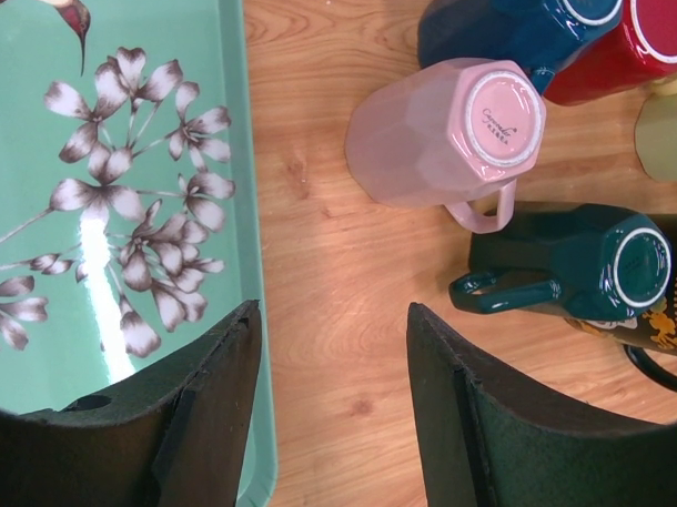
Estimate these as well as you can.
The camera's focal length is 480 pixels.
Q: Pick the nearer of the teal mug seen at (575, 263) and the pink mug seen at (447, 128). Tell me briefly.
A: It's the pink mug.
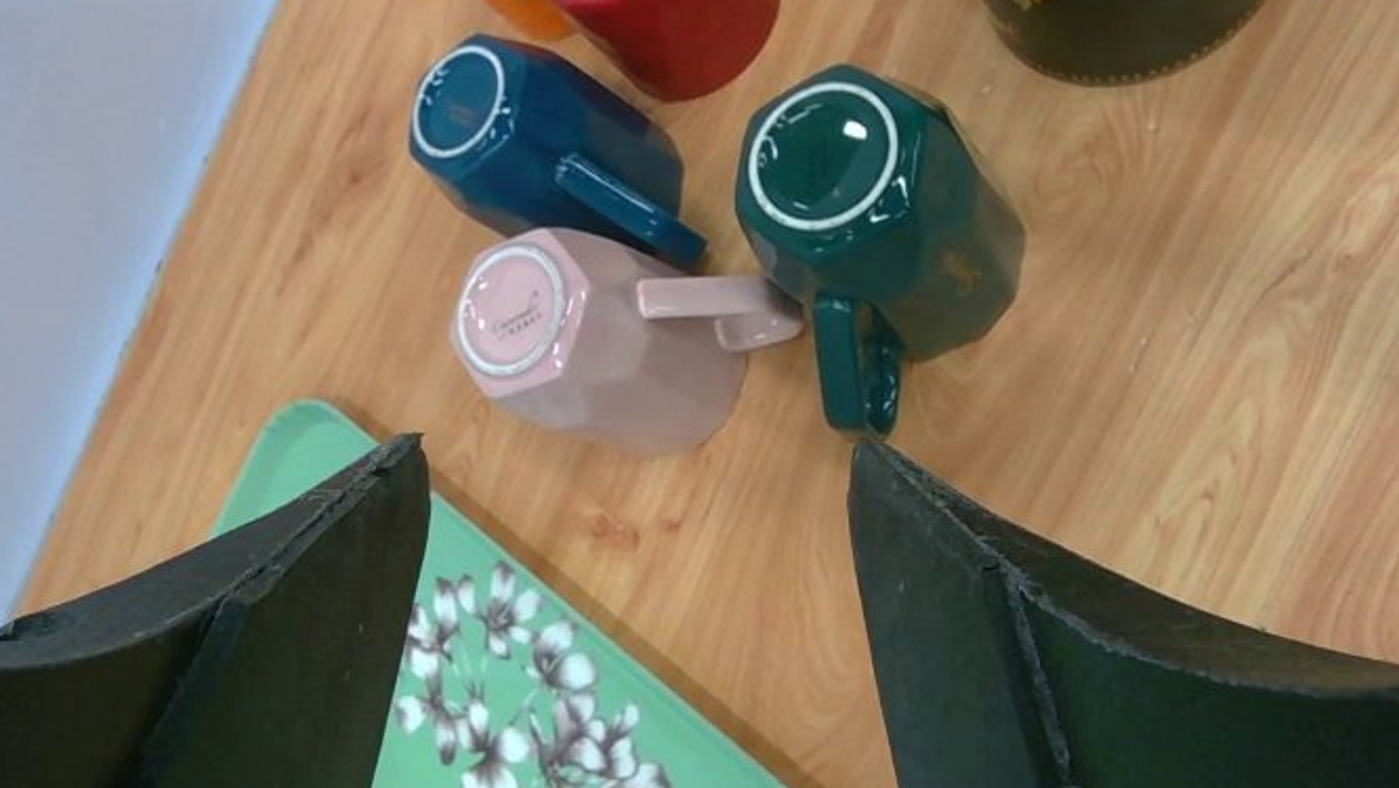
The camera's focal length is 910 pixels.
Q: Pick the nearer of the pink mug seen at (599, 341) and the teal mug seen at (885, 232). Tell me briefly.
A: It's the teal mug.
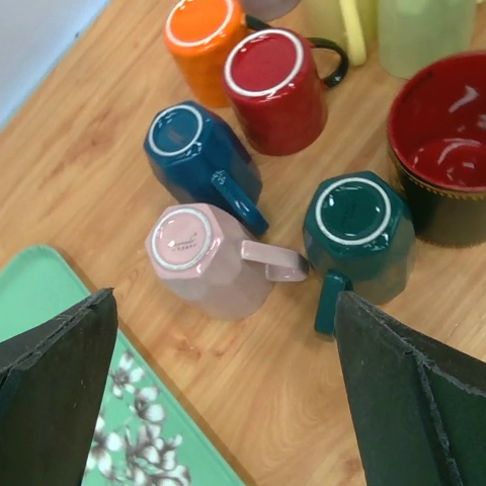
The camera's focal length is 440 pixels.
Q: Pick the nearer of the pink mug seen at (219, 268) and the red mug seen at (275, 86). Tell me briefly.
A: It's the pink mug.
